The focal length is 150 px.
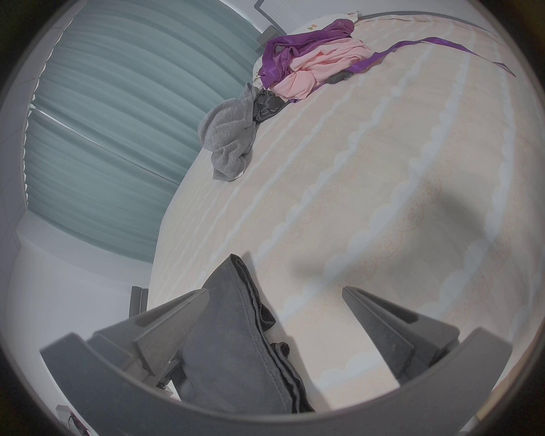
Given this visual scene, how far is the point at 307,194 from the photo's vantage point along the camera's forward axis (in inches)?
6.51

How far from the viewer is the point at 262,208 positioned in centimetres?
21.4

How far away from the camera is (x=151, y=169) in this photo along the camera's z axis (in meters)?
1.205

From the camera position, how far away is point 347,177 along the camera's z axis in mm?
137

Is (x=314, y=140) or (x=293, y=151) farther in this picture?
(x=293, y=151)

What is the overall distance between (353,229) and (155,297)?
0.889m

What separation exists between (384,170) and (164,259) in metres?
0.821

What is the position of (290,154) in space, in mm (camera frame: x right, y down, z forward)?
(27, -97, 215)

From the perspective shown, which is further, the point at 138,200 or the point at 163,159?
the point at 138,200

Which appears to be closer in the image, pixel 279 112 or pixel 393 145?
pixel 393 145

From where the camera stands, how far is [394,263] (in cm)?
8.6

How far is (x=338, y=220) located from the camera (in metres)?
0.131

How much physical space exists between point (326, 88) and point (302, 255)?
0.986 feet

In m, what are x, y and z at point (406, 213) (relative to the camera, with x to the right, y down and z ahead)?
(0.104, -0.004, 0.090)

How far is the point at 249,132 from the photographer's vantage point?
338 mm

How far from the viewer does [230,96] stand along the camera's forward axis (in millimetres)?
1067

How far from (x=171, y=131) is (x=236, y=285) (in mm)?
1534

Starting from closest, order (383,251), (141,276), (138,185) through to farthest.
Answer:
(383,251) → (138,185) → (141,276)

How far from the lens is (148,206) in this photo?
1429 mm

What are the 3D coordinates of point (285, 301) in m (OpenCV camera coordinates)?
(0.014, 0.083, 0.137)

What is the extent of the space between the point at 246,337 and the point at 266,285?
0.222 ft

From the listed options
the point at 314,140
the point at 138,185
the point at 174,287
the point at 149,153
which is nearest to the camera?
the point at 314,140

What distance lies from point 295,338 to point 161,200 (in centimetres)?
190.8
